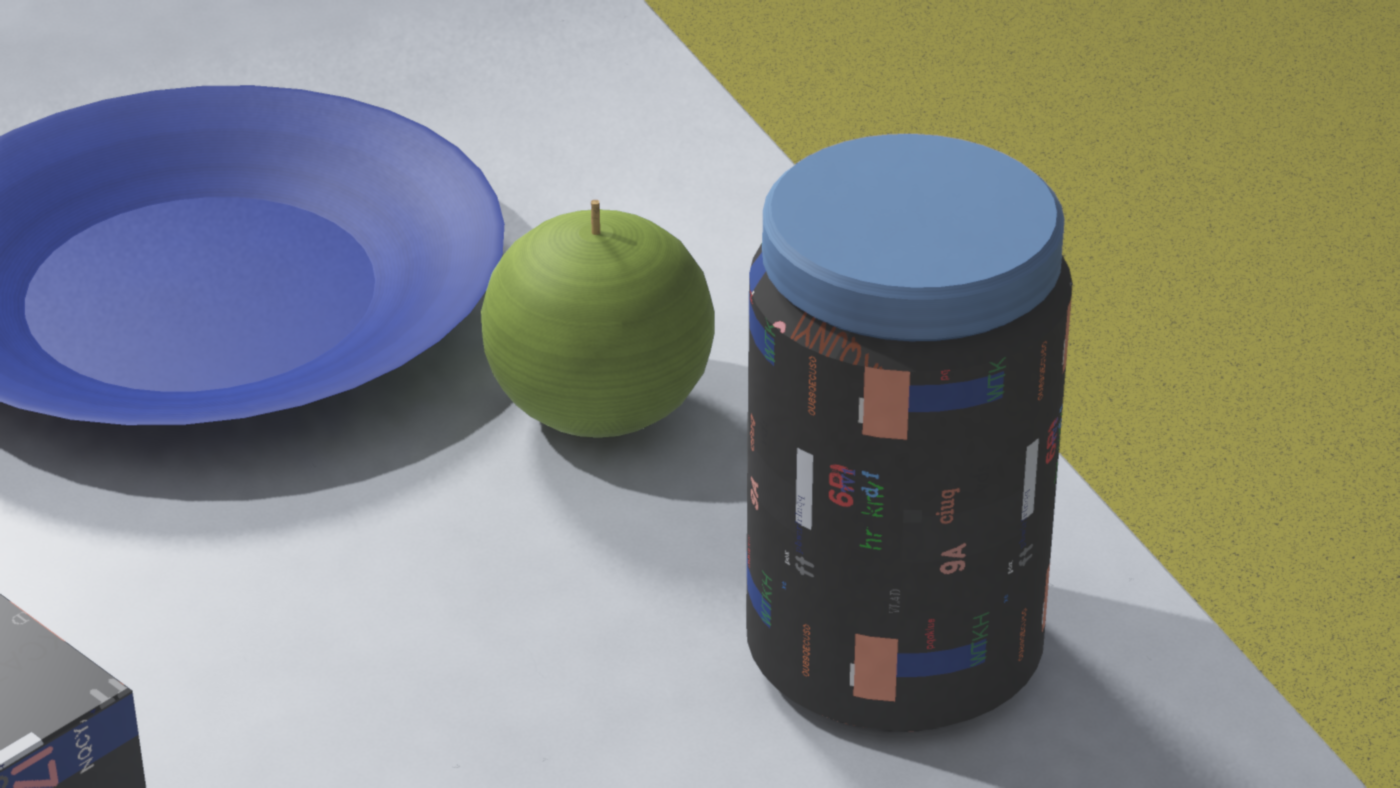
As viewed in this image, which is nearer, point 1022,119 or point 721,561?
point 721,561

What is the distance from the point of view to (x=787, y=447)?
0.760m

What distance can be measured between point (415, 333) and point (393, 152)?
0.102 metres

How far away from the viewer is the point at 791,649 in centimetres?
79.4

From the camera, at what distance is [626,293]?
86.7cm

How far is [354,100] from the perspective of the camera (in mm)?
1016

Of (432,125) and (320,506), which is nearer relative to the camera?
(320,506)

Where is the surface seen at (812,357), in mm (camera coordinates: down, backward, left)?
(-9, -738, -26)

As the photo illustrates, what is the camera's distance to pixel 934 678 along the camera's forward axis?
2.576 feet

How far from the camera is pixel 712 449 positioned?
0.900 m

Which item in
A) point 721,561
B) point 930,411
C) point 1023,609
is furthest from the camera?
point 721,561

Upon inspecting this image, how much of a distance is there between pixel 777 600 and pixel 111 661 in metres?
0.177

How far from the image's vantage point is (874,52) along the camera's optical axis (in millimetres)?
2533

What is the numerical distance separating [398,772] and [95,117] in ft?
1.014

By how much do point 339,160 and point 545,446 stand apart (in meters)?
0.153

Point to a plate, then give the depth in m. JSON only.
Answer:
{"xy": [229, 252], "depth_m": 0.976}

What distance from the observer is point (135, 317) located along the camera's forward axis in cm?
94.7

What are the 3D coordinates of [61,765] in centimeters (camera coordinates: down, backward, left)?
(8.2, -69.7, 14.1)
